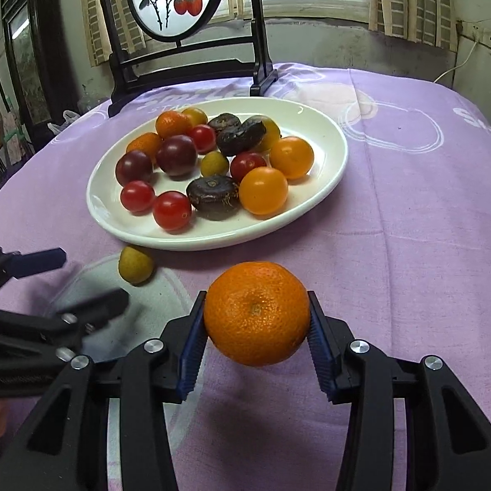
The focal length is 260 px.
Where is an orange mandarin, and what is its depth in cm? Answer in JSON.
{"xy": [256, 314], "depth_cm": 9.3}
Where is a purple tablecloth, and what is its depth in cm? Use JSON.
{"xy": [444, 240], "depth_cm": 16.6}
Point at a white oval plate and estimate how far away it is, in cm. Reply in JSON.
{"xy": [322, 195], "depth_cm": 16.7}
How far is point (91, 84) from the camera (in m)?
1.150
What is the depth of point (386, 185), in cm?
21.6
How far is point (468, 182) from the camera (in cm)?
20.4
